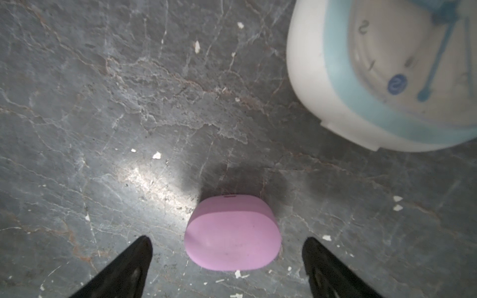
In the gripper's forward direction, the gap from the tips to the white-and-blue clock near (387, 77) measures 1.3 centimetres.
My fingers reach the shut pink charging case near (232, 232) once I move 0.3 centimetres right, 0.4 centimetres up and 0.4 centimetres forward.
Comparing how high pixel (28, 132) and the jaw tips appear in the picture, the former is higher.
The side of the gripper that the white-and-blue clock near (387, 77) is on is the right.
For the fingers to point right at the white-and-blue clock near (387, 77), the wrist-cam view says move up.
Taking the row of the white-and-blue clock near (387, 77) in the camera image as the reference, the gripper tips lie below it.
